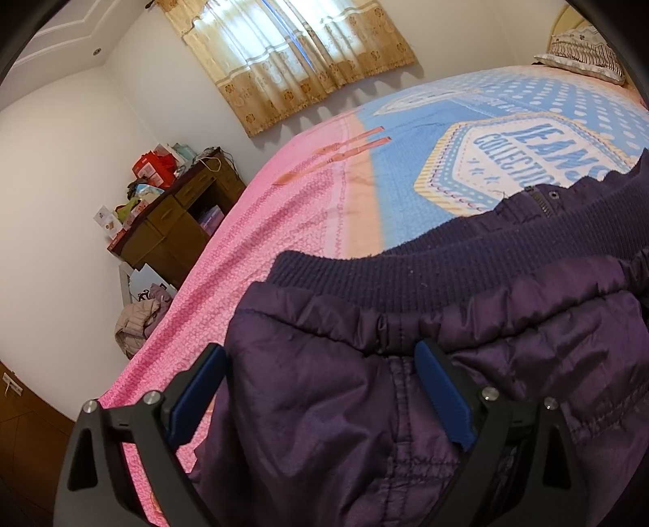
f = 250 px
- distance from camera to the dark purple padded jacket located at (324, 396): 4 inches.
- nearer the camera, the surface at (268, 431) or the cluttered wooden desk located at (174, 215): The surface at (268, 431).
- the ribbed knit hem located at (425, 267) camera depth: 5 inches.
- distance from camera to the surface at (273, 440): 3 inches.
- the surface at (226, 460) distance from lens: 4 inches.
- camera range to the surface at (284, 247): 12 inches.
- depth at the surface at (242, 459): 4 inches.
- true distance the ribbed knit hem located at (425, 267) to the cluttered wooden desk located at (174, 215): 63 inches.
